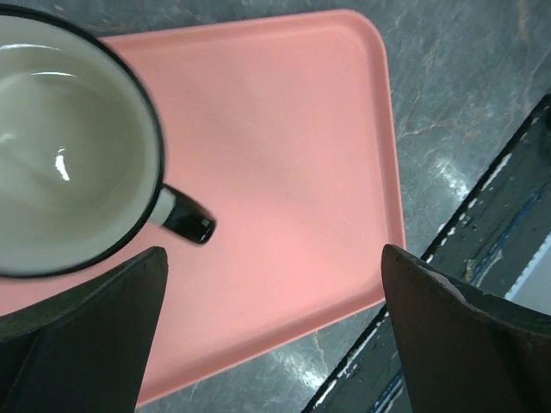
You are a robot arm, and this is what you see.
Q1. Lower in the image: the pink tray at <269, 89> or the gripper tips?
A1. The gripper tips

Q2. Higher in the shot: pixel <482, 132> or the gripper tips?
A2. Pixel <482, 132>

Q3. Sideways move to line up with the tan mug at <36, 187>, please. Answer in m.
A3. Left 0.127m

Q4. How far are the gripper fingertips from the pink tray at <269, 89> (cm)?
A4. ~13.7cm

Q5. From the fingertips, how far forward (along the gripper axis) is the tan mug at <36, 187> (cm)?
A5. ~5.5cm

